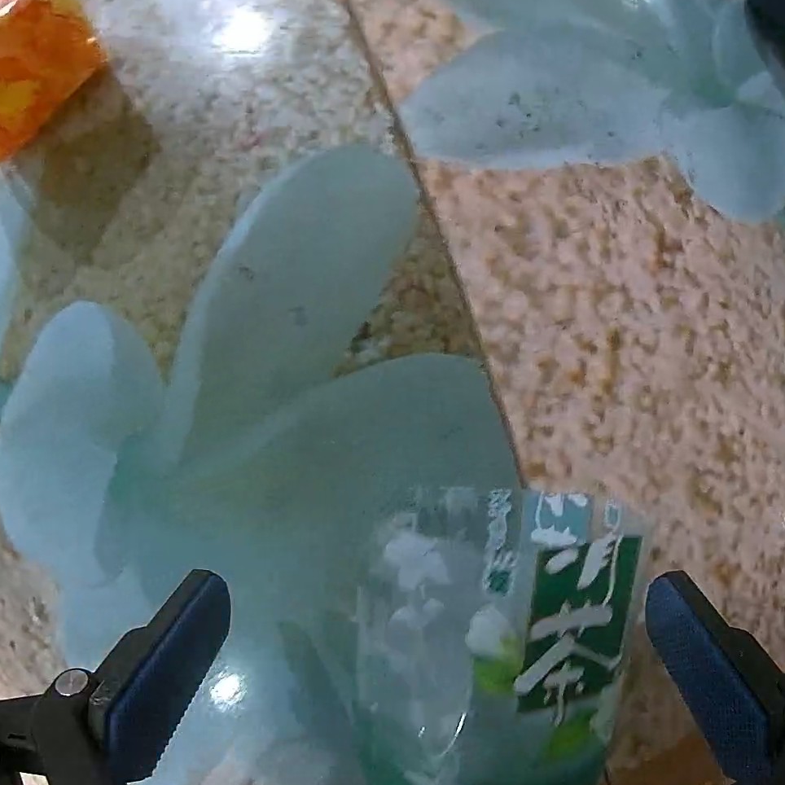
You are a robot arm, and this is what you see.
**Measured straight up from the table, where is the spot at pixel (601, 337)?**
0.0 inches

